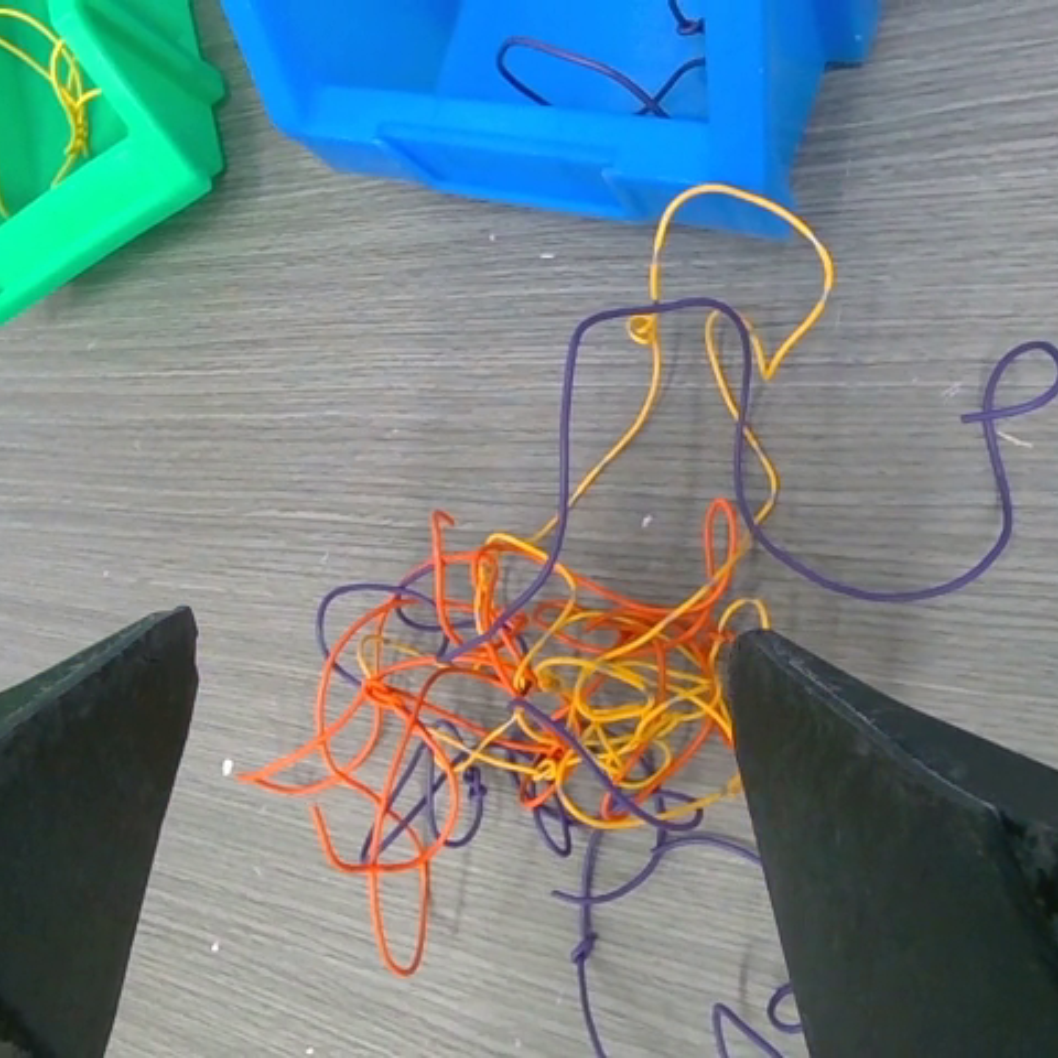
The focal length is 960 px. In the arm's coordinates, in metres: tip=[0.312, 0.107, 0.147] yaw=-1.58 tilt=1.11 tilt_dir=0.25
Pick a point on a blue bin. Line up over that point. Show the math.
Blue bin: at (391, 98)
Going straight down, the gripper lands at: (674, 661)
Error right in the picture ≈ -0.061 m
Error up in the picture ≈ 0.154 m
Picture right, in the arm's axes = (cos(yaw), sin(yaw)) = (cos(-1.58), sin(-1.58)) = (-0.009, -1.000)
Picture up, in the arm's axes = (-sin(yaw), cos(yaw)) = (1.000, -0.009)
Move = error right * picture right + error up * picture up = -0.061 * (-0.009, -1.000) + 0.154 * (1.000, -0.009) = (0.155, 0.060) m
New position = tip + move = (0.312, 0.107) + (0.155, 0.060) = (0.467, 0.167) m
Distance to move = sqrt(0.155^2 + 0.060^2) = 0.166 m
Lined up before the move (within 0.02 m)? 0.166 >= 0.02, so no
